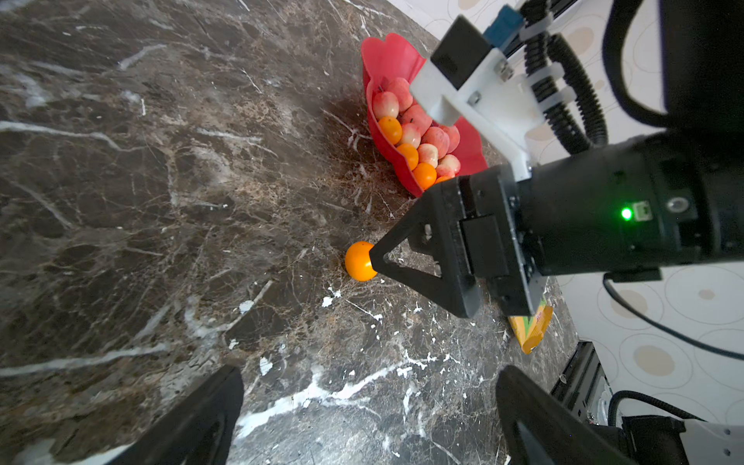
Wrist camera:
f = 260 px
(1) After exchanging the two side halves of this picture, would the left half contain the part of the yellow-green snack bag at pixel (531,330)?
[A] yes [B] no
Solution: [A] yes
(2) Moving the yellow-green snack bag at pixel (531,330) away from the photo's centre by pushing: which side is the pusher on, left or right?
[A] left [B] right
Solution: [A] left
